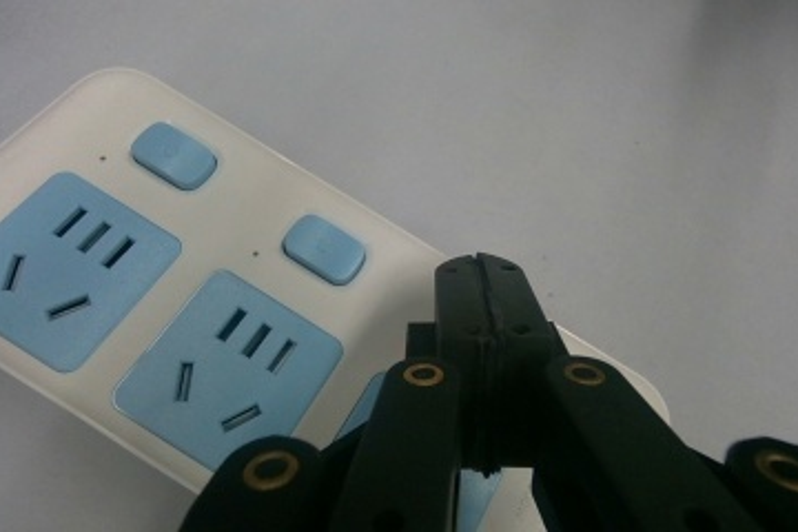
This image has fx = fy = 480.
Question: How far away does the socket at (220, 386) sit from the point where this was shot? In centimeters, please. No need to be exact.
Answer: 10 cm.

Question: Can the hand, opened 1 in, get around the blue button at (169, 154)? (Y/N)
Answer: Y.

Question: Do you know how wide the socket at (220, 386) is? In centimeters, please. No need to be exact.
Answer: 3 cm.

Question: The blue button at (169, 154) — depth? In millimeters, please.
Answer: 114 mm.

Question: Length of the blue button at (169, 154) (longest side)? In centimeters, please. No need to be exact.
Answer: 2 cm.

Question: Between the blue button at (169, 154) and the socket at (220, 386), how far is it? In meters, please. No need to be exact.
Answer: 0.06 m.

